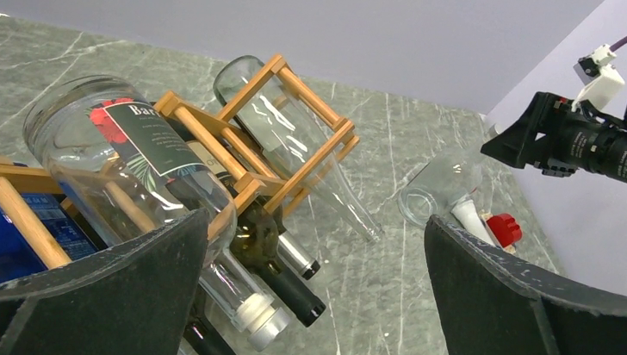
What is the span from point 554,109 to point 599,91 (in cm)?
5.4

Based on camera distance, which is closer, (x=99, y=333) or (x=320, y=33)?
(x=99, y=333)

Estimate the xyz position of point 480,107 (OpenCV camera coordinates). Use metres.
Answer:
(0.485, -0.204, 1.054)

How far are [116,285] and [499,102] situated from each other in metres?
1.151

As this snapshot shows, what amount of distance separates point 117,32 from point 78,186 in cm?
55.3

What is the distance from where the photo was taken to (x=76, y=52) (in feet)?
2.143

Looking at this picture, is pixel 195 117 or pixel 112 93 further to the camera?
pixel 195 117

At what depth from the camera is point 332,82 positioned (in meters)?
0.881

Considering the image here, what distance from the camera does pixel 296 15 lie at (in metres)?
0.732

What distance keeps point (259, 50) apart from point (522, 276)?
0.778 m

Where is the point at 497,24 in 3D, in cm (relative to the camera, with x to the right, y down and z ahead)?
(42.0, -34.9, 82.2)

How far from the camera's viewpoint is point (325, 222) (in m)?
0.642

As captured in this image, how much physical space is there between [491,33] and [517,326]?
928 mm

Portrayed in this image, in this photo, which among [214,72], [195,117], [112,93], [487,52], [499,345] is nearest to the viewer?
[499,345]

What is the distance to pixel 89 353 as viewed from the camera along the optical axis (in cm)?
7.9

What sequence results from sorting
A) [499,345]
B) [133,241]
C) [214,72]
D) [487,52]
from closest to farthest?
[499,345] < [133,241] < [214,72] < [487,52]

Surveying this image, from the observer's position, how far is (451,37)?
2.733 ft

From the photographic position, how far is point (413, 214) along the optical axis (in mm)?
726

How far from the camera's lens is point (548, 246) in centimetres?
84.3

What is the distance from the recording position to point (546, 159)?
0.464 m

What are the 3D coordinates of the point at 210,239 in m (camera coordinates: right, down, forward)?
(-0.075, 0.046, 0.277)

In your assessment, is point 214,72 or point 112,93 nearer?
point 112,93

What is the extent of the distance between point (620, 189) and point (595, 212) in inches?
2.83
